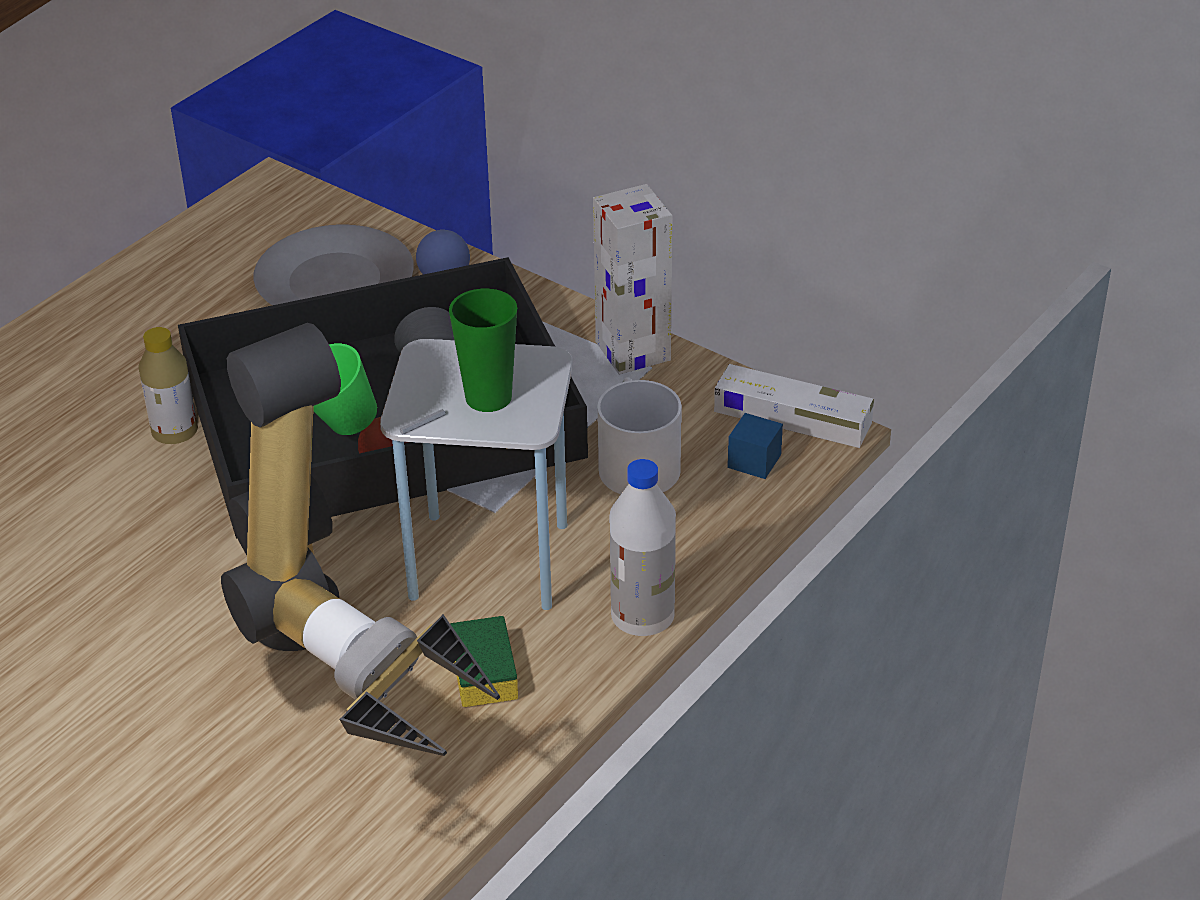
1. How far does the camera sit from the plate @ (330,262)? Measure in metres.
2.67 metres.
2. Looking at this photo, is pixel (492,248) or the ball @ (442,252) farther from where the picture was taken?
Pixel (492,248).
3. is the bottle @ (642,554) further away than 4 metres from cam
No.
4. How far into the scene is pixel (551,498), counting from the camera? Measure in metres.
2.34 metres.
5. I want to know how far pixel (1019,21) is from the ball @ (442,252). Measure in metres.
2.54 metres.
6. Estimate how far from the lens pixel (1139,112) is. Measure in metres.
4.46 metres.
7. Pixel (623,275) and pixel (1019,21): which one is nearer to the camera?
Pixel (623,275).
